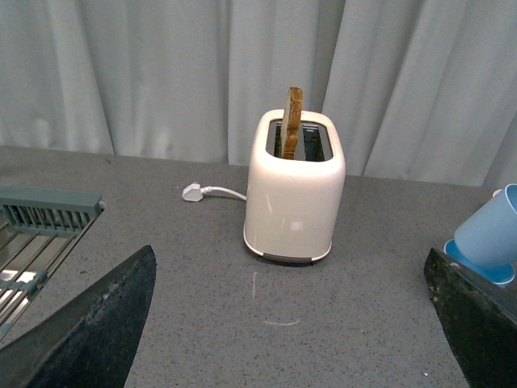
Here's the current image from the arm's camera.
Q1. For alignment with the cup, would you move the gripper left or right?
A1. right

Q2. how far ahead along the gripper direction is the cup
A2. 0.238 m

